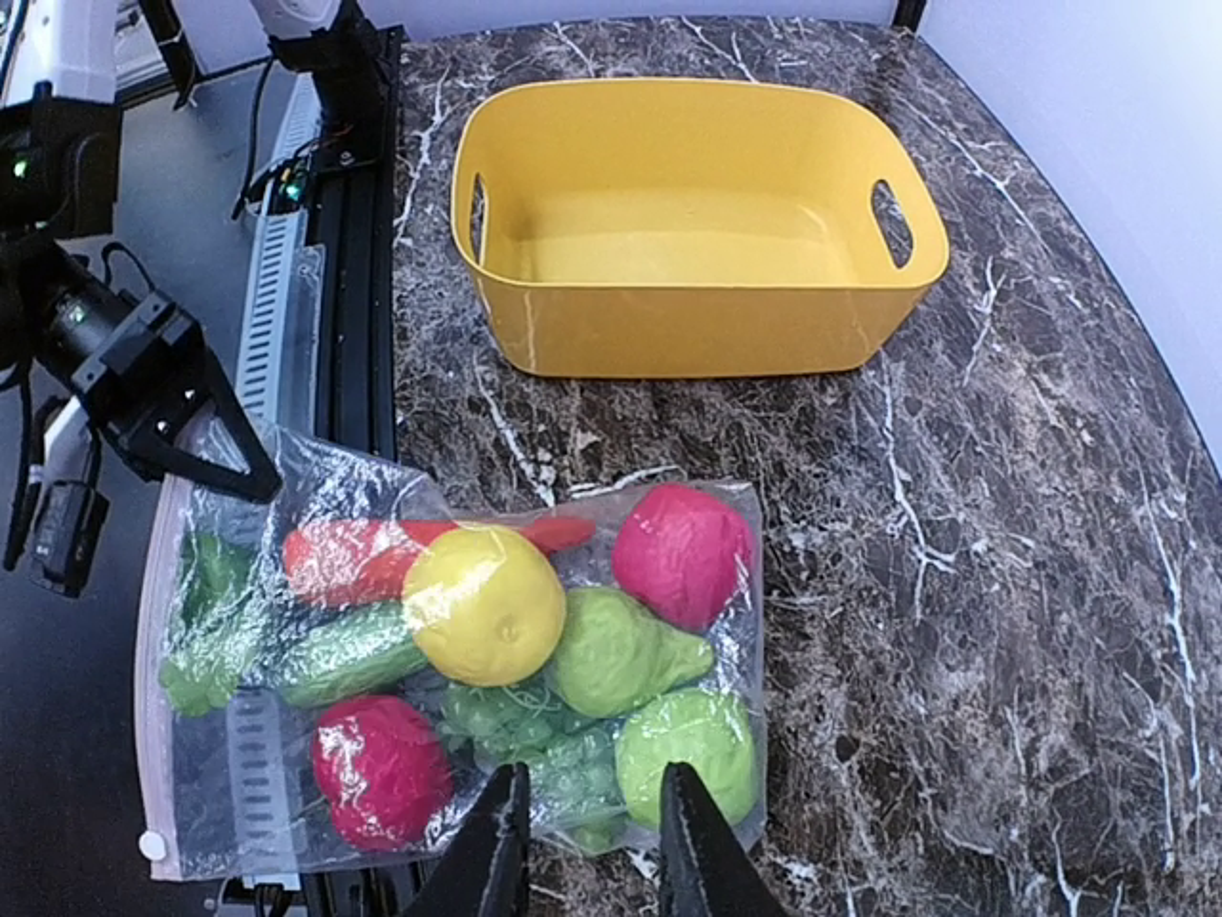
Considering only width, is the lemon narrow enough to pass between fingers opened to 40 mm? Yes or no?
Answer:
no
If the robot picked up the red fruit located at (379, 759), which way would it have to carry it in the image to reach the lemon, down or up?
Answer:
up
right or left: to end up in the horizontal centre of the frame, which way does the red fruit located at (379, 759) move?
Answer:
right
